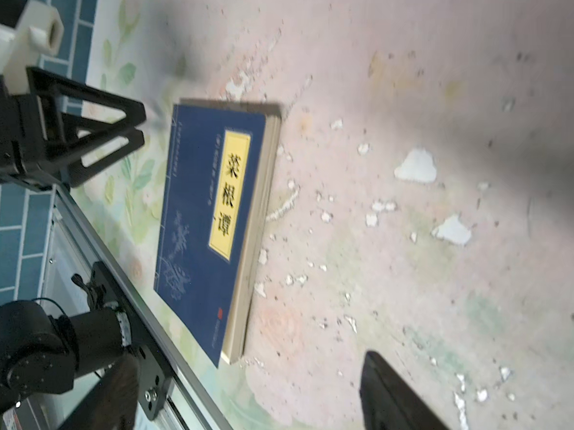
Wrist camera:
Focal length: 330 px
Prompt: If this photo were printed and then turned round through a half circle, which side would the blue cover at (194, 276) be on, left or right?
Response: right

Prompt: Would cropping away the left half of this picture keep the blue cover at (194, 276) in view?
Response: no

